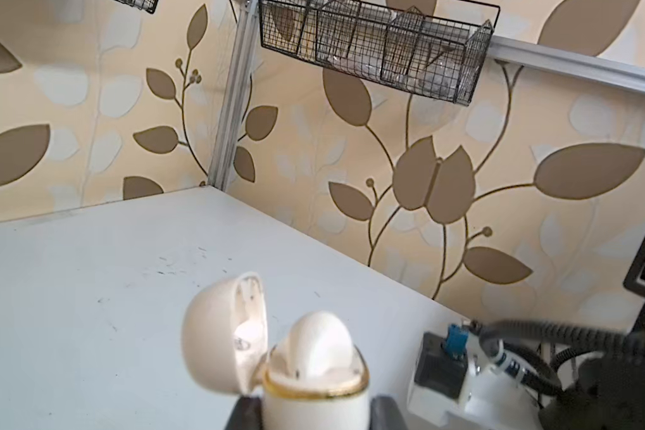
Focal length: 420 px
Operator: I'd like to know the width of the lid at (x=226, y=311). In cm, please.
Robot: Around 2 centimetres
